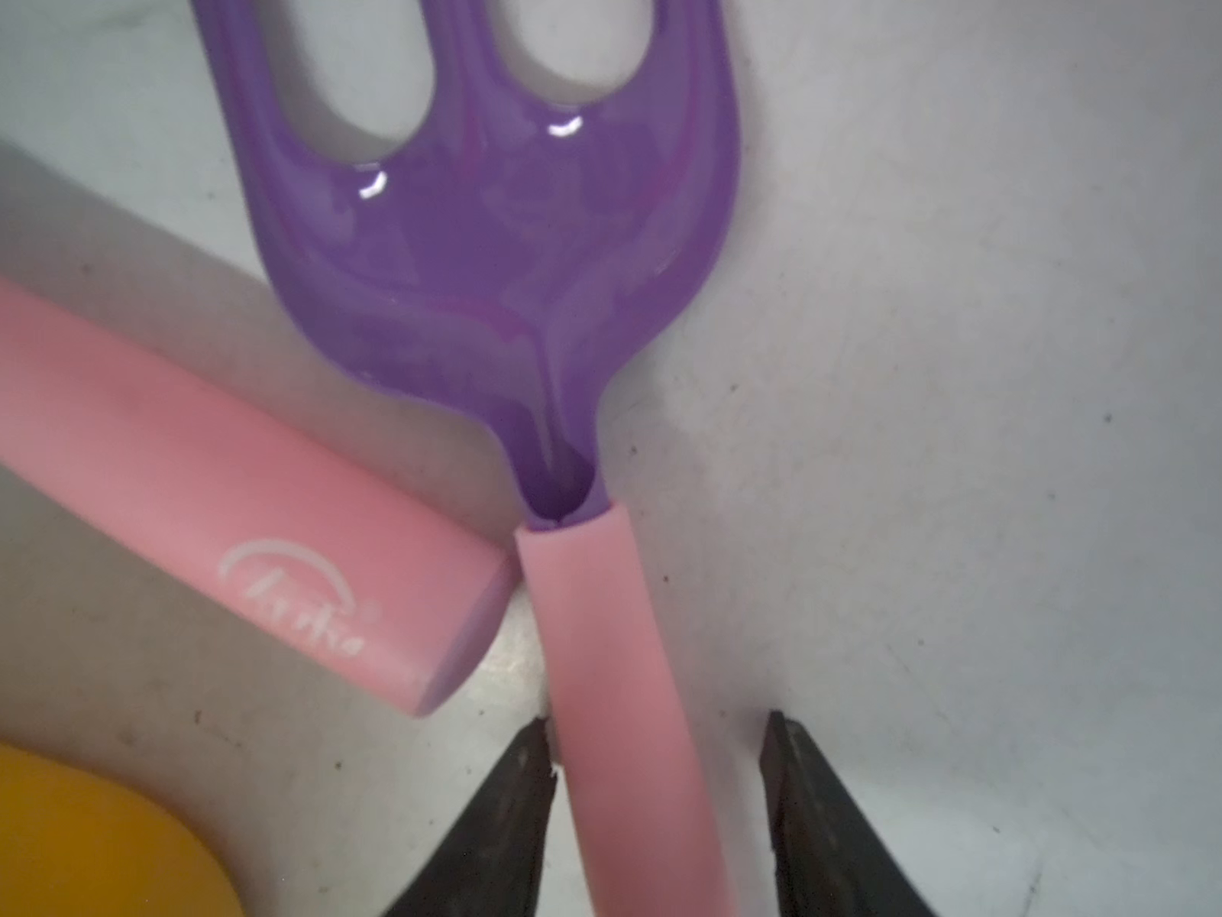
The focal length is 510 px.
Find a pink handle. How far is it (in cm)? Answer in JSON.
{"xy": [615, 675], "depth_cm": 7.4}
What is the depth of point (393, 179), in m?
0.073
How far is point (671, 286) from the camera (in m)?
0.076
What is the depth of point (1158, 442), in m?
0.083
